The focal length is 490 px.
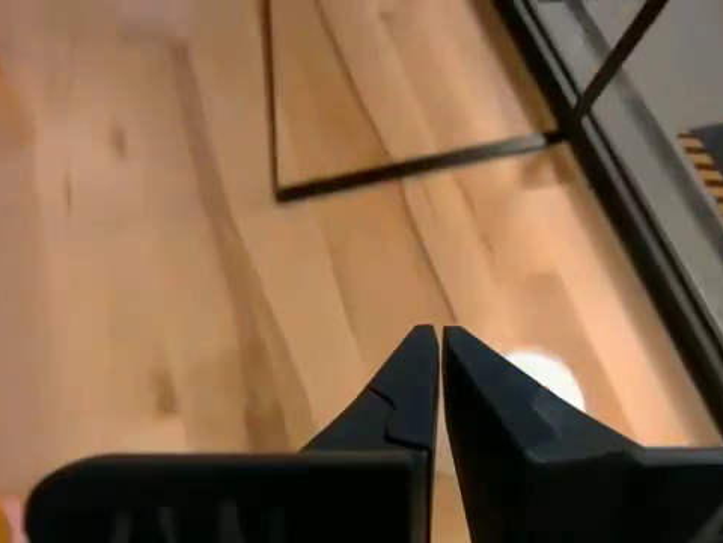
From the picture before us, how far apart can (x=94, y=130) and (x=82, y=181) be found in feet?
0.108

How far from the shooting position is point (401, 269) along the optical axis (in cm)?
27.4

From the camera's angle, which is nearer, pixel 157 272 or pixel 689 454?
pixel 689 454

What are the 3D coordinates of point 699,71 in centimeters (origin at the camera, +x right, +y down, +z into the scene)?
(122.7, -72.5, 166.9)

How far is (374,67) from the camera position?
32.7 centimetres

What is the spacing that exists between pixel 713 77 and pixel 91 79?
6.792 feet

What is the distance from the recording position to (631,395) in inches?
10.38

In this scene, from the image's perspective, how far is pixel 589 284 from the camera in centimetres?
28.7

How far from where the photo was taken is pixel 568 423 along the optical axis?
0.062 metres

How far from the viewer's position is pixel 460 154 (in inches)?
12.20

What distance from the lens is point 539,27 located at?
1.118ft

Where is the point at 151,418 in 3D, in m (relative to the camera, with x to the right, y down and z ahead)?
(-0.094, 0.066, 0.228)

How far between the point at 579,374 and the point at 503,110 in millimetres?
181

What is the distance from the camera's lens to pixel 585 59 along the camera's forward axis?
33.3 cm

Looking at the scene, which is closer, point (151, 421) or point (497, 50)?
point (151, 421)

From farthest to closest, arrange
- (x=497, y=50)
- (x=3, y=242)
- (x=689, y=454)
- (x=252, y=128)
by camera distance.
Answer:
(x=497, y=50), (x=252, y=128), (x=3, y=242), (x=689, y=454)

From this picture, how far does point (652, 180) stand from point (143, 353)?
0.317 metres
